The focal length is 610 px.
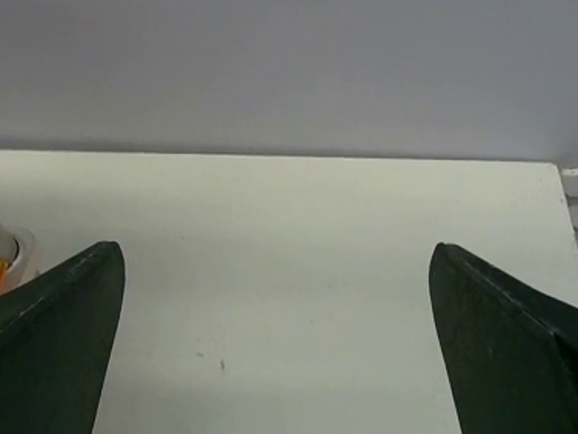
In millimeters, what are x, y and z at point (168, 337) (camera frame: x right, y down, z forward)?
(-84, 83, 425)

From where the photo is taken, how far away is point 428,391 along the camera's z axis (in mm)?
408

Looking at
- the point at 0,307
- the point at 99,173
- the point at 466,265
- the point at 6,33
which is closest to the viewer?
the point at 0,307

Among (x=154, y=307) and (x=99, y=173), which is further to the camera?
(x=99, y=173)

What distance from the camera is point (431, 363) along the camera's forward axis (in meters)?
0.418

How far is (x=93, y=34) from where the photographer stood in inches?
15.41

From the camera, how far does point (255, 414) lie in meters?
0.400

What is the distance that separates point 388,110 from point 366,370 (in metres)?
0.186

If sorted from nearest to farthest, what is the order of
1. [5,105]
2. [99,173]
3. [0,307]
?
[0,307]
[5,105]
[99,173]

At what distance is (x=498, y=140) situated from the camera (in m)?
0.475

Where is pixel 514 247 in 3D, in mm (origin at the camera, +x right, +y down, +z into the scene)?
(169, 22, 460)

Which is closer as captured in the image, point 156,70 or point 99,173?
point 156,70

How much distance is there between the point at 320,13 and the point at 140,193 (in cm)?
20.9

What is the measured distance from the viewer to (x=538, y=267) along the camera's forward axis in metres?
0.453

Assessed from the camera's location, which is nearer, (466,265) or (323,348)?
(466,265)

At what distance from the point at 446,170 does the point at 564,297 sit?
129 millimetres

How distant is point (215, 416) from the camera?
40.0 centimetres

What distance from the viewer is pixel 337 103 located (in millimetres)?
444

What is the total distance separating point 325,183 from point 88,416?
37.4 cm

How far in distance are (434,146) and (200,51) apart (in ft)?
0.667

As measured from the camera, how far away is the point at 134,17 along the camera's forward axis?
377 millimetres

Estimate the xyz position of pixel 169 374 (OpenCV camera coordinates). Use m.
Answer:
(-0.080, 0.105, 0.413)

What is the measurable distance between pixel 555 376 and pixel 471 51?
13.69 inches
